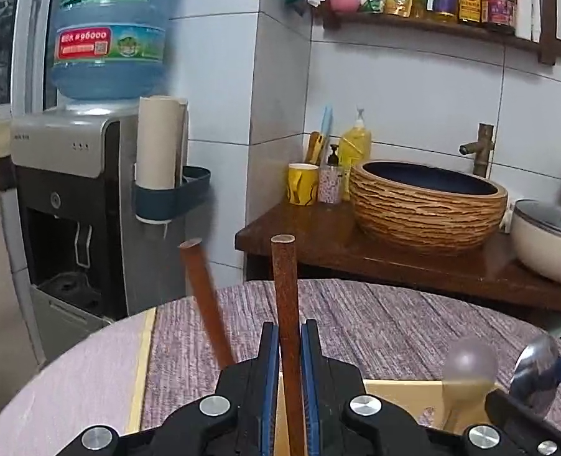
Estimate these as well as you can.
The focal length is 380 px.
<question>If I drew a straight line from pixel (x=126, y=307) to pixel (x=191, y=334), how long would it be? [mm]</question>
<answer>366</answer>
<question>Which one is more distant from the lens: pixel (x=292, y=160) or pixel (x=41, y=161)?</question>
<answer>pixel (x=292, y=160)</answer>
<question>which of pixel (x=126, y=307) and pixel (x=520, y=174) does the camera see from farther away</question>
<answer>pixel (x=520, y=174)</answer>
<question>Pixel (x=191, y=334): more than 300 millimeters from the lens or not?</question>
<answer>yes</answer>
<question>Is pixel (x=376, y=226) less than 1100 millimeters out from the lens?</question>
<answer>yes</answer>
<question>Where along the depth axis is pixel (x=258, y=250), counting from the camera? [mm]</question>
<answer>802</answer>
